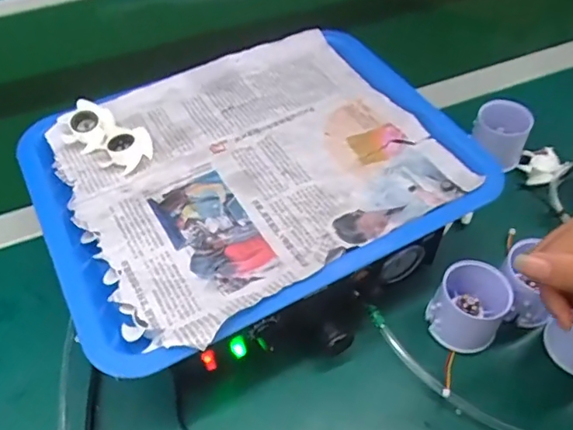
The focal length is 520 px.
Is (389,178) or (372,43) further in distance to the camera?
(372,43)

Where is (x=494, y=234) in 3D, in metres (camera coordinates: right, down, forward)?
(0.206, 0.019, 0.516)

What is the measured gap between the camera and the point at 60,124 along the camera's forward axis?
43.7cm

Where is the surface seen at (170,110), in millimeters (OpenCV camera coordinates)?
(-105, -94, 468)

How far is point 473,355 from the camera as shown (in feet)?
1.355

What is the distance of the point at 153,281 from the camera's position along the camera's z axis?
0.358 m

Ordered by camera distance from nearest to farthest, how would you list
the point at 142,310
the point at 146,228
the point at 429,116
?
the point at 142,310 < the point at 146,228 < the point at 429,116

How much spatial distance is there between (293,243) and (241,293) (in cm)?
5.5

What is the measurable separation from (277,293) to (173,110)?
22.0 centimetres

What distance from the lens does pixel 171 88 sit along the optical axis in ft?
1.573

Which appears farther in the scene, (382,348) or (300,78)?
(300,78)

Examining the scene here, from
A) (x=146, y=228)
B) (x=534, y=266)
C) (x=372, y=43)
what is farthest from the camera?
(x=372, y=43)

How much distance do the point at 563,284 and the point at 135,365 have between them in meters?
0.251

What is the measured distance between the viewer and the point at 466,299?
40.7 centimetres

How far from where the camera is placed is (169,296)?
349 millimetres

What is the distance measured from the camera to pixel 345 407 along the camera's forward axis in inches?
15.19

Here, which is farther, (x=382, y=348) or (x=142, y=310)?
(x=382, y=348)

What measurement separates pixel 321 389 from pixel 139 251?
0.554 ft

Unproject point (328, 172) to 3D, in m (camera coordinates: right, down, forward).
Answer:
(0.033, -0.034, 0.419)

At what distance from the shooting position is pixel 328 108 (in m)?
0.468

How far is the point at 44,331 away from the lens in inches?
16.30

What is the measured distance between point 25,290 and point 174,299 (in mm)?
181

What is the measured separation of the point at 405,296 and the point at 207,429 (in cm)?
19.3
